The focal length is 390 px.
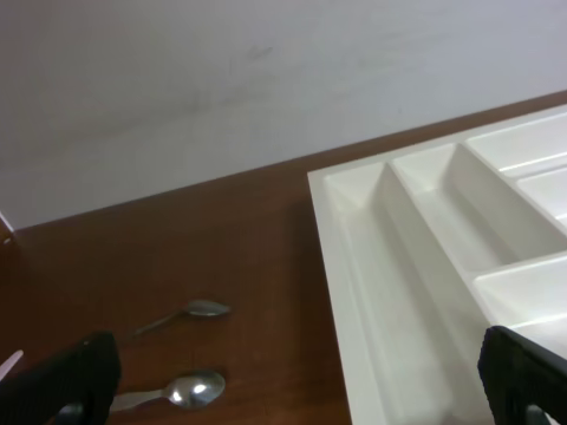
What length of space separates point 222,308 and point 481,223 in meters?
0.26

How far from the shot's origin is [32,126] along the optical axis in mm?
585

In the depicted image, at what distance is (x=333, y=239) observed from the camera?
32.6 centimetres

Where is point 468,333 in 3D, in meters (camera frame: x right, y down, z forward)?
(0.127, 0.083, 0.255)

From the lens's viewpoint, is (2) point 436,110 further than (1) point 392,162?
Yes

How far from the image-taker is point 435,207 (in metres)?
0.41

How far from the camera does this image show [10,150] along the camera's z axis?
1.981ft

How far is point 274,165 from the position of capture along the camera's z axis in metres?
0.61

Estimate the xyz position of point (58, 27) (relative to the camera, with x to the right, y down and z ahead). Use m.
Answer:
(-0.298, -0.245, 0.520)

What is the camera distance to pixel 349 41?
1.734 ft

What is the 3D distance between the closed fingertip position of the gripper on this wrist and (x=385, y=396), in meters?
0.20

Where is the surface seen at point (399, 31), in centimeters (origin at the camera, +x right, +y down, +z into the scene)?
(16.2, -25.2, 52.2)

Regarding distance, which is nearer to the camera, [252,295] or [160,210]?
[252,295]

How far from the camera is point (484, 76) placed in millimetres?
551

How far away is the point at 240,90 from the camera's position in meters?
0.56

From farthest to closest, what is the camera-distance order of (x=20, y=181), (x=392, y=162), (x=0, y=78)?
(x=20, y=181), (x=0, y=78), (x=392, y=162)

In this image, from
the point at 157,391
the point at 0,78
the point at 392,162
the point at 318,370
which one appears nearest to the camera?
the point at 318,370

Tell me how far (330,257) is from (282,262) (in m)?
0.10

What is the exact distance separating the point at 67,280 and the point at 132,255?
8.3 cm

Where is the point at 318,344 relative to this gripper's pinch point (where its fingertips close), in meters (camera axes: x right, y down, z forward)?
(0.024, 0.069, 0.203)

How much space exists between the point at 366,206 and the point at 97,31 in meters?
0.42

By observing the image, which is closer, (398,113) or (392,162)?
(392,162)

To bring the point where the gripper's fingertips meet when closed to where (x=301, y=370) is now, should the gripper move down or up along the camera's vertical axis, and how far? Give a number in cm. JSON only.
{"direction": "down", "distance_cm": 8.3}

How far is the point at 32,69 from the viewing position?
0.55 meters

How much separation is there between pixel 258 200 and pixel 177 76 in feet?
0.69

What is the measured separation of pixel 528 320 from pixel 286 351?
179mm

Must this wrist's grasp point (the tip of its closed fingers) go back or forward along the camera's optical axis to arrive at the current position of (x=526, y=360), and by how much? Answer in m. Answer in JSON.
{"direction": "back", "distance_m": 0.020}
